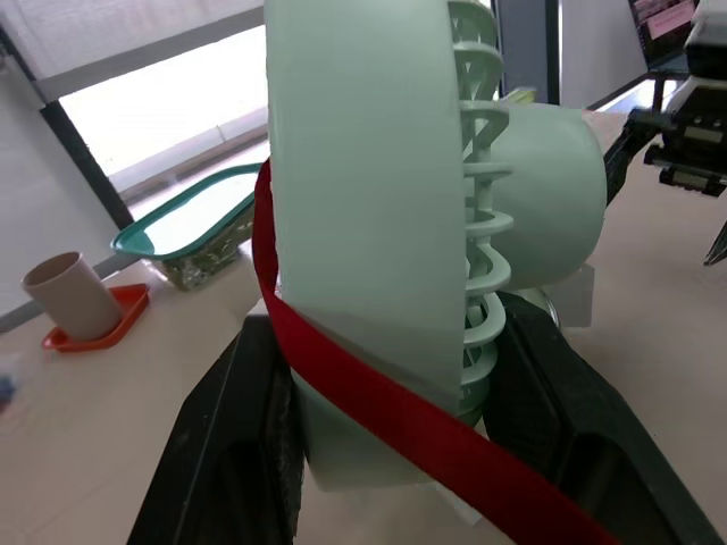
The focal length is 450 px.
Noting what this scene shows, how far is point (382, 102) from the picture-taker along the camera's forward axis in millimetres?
61

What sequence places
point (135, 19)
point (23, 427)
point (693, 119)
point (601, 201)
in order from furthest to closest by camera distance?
point (135, 19)
point (23, 427)
point (693, 119)
point (601, 201)

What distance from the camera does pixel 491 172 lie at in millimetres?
70

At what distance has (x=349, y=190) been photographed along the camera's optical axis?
0.198 ft

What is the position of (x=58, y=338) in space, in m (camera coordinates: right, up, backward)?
(-0.380, -0.089, -0.545)

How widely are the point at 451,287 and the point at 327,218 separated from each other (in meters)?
0.019

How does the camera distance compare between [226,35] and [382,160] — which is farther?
[226,35]

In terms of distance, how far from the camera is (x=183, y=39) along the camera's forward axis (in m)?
0.753

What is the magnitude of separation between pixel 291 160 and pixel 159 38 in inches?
32.61

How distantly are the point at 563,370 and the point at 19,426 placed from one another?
56.6 centimetres

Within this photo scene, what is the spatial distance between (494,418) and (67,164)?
80.5cm

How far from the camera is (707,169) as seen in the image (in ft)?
0.782

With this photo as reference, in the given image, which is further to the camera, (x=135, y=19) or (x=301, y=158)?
(x=135, y=19)

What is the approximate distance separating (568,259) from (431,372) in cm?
6.8

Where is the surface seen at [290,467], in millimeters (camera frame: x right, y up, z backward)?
(-11, -29, -65)

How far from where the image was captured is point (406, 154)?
0.061 m

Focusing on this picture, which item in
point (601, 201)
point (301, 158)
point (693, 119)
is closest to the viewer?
point (301, 158)

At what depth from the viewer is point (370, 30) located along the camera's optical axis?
6.1 cm

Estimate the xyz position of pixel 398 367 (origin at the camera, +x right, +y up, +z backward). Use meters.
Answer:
(0.005, -0.014, -0.064)

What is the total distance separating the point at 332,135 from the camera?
0.060 m

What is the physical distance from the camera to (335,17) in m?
0.061

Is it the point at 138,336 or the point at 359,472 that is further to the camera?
the point at 138,336

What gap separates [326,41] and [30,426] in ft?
1.800
